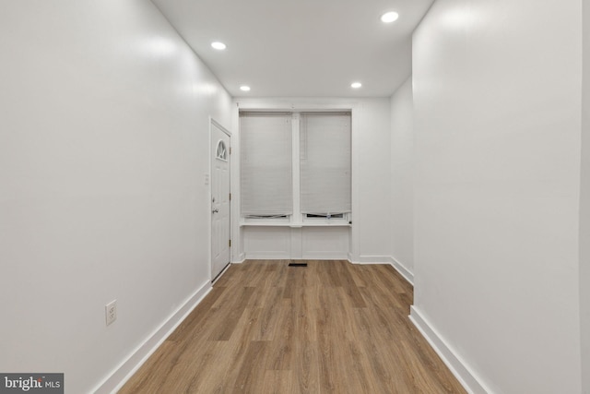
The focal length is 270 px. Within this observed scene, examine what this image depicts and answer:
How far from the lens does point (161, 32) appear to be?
2.15m

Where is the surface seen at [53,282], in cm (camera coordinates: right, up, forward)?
(-110, -39, 121)

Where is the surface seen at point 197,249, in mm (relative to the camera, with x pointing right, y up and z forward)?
(-1041, -563, 2859)

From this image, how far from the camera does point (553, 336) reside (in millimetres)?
1041

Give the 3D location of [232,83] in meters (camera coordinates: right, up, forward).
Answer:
(-0.86, 1.56, 3.67)

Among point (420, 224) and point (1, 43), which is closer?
point (1, 43)

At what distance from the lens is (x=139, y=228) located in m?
1.84

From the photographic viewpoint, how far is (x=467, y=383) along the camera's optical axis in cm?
156

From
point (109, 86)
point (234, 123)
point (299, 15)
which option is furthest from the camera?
point (234, 123)

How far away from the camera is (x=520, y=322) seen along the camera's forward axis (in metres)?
1.20

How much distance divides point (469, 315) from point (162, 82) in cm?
270

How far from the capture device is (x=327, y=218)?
4.48 m

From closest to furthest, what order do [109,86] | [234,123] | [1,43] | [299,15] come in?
1. [1,43]
2. [109,86]
3. [299,15]
4. [234,123]

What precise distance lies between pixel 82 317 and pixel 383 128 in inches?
164

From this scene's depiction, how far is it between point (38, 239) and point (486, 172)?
2.16 metres

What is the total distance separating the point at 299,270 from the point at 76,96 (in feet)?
10.6

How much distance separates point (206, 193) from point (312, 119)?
2262 millimetres

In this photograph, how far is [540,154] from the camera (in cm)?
108

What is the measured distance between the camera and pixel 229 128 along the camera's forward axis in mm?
4078

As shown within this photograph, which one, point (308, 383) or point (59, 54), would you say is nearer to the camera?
point (59, 54)

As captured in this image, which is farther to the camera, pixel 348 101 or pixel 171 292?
pixel 348 101

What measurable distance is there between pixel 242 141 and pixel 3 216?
3.58 meters

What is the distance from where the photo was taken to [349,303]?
278 centimetres
